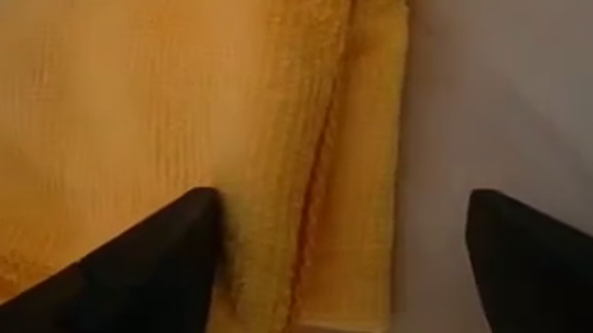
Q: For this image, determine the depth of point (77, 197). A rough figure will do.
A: 13 cm.
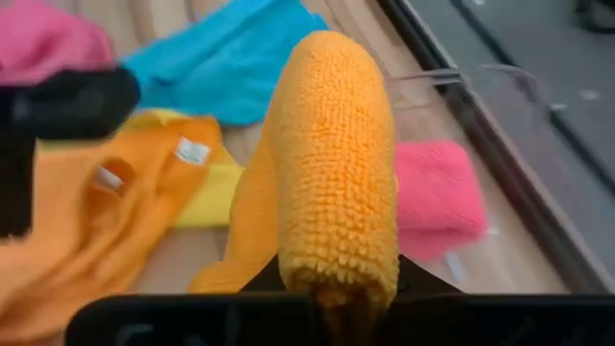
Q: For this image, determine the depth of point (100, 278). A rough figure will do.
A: 26 cm.
